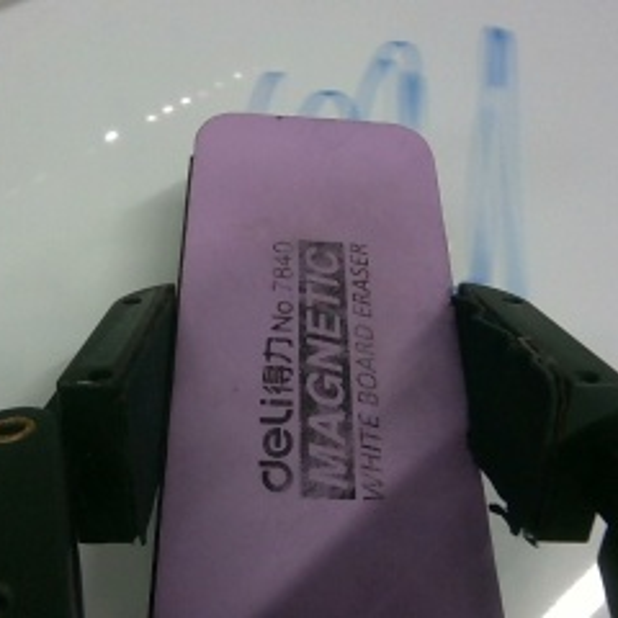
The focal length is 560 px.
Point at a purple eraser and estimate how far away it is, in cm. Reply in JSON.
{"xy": [325, 508], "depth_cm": 7.6}
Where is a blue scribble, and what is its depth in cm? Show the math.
Pixel: (495, 212)
Edge pixels: (470, 163), (519, 161)
Apparent size = sqrt((519 - 470)**2 + (163 - 161)**2) = 49 px
Actual size ~ 1.4 cm
Distance = focal length * actual size / apparent size = 560 * 1.4 / 49 = 16.0 cm
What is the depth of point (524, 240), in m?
0.143
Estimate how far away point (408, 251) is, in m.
0.095
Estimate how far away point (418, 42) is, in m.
0.174
